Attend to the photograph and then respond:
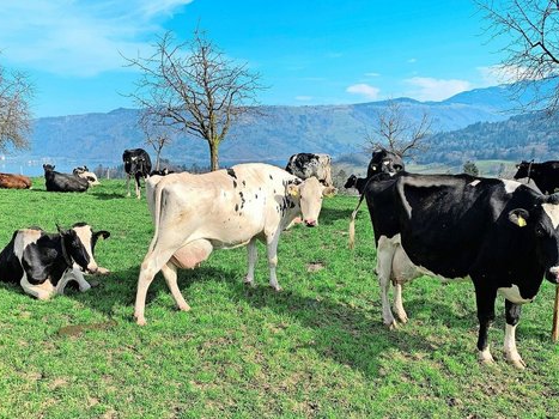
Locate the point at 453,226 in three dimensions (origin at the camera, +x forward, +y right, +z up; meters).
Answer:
(6.46, 2.46, -0.25)

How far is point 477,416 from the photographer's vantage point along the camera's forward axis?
5.25 m

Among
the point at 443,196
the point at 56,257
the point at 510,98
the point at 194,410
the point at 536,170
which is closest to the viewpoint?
the point at 194,410

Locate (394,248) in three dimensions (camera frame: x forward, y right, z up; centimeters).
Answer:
(754, 190, -64)

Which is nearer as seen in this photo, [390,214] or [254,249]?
[390,214]

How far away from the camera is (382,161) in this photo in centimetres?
1657

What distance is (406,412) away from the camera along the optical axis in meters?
5.25

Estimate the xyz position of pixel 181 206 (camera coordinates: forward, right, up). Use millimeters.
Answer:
(7308, -1566, 47)

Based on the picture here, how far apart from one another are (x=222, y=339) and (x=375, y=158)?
11991mm

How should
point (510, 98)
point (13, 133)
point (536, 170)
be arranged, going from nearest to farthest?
point (510, 98) → point (536, 170) → point (13, 133)

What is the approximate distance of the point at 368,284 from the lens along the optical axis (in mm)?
9588

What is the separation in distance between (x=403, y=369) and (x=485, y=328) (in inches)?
52.4

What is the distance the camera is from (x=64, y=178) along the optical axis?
2359cm

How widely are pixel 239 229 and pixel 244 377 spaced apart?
2.93 m

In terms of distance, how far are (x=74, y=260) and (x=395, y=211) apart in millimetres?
5656

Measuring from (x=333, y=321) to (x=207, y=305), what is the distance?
2.19m

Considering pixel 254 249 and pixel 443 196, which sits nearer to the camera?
pixel 443 196

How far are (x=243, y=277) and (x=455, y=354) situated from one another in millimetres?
4565

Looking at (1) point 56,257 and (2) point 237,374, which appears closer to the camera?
(2) point 237,374

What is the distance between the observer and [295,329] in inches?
284

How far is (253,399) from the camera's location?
5.36 m

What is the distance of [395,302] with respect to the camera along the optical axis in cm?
788

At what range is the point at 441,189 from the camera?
6870 mm
